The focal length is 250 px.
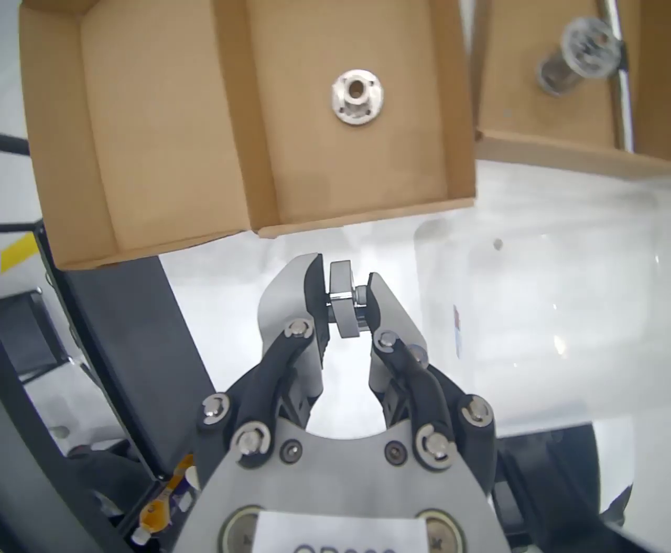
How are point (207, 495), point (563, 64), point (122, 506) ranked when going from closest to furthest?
point (207, 495)
point (563, 64)
point (122, 506)

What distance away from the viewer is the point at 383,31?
253 millimetres

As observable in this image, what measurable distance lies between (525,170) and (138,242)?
1.502ft

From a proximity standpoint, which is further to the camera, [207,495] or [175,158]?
[175,158]

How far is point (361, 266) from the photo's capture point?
0.311m

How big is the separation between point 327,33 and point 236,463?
0.370 m

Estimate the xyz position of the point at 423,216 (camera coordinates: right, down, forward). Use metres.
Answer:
(0.111, -0.072, 0.293)

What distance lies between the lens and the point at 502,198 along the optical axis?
280 millimetres

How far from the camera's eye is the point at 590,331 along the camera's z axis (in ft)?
0.975

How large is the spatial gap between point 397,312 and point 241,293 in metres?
0.271

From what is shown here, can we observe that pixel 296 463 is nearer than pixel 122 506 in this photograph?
Yes

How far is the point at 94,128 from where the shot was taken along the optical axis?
275 mm

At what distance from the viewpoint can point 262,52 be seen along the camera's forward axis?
26.6 cm

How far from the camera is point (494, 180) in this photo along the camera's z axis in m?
0.278

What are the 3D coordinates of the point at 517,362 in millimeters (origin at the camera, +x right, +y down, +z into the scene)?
(243, 110, 313)

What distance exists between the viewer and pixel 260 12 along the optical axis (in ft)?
0.846

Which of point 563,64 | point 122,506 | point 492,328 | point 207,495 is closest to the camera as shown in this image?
point 207,495

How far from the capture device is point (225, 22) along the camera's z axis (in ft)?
0.722

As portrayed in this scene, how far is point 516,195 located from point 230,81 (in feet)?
1.062

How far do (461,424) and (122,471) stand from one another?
1.439m

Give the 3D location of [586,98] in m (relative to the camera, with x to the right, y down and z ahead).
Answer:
(0.288, -0.201, 0.247)

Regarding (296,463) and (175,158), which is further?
(175,158)

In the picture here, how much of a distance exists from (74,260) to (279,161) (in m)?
0.263
